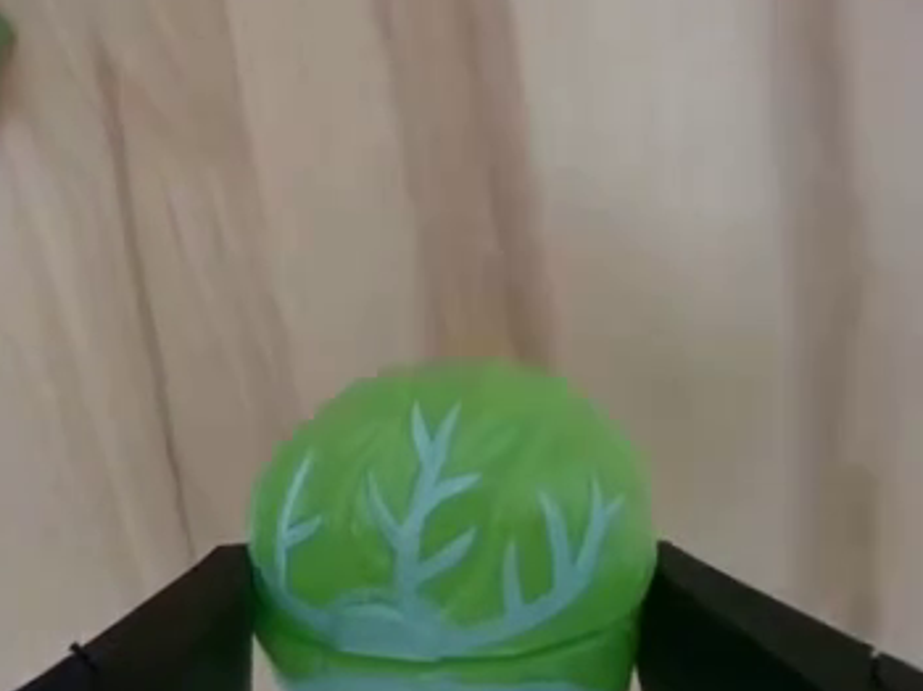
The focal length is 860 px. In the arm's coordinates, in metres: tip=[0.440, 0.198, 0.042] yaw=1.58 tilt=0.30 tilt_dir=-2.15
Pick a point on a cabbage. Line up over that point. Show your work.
Cabbage: pixel (452, 563)
Spot straight below the gripper: (440, 580)
Error right in the picture: about 0.004 m
Error up in the picture: about 0.009 m
Picture right, in the arm's axes = (cos(yaw), sin(yaw)) = (cos(1.58), sin(1.58)) = (-0.009, 1.000)
Picture up, in the arm's axes = (-sin(yaw), cos(yaw)) = (-1.000, -0.009)
Move = error right * picture right + error up * picture up = 0.004 * (-0.009, 1.000) + 0.009 * (-1.000, -0.009) = (-0.009, 0.004) m
Target = tip + move = (0.440, 0.198) + (-0.009, 0.004) = (0.431, 0.202) m
Distance to move = sqrt((-0.009)^2 + 0.004^2) = 0.010 m
Lined up to begin with (within 0.02 m)? 0.010 < 0.02, so yes
